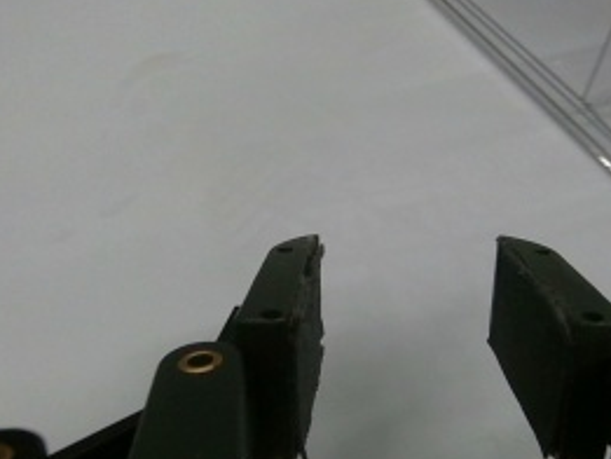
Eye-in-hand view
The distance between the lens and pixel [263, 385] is 70 mm.
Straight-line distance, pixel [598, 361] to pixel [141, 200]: 158 mm.
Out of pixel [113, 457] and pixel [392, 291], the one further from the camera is pixel [392, 291].
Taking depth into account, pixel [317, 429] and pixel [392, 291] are 48 mm apart.
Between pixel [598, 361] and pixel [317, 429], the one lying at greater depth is pixel [317, 429].
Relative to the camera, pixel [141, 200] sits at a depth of 187 mm.
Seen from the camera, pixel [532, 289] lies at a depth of 78 mm.
